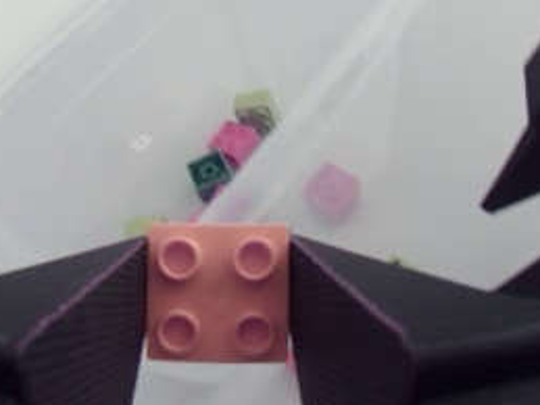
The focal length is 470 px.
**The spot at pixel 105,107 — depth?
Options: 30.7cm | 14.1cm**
30.7cm

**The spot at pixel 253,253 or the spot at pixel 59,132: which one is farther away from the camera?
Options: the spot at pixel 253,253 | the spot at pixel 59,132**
the spot at pixel 59,132

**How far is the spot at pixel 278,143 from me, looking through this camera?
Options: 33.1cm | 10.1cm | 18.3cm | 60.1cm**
18.3cm

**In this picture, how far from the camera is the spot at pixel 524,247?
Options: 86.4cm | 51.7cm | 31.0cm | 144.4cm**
31.0cm

